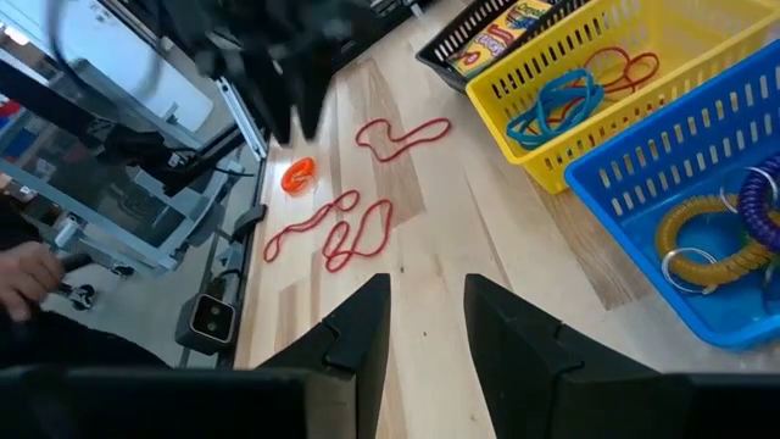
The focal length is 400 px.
Relative to the jaws, the side-to-side position of the yellow-and-green crayon box at column 502, row 31 is 9 centimeters right.
The forward distance from the fingertips along the gripper's pointing direction to the yellow-and-green crayon box at column 502, row 31 is 32 centimeters.
To point right at the yellow-and-green crayon box at column 502, row 31, the image-frame shift for the gripper is up.
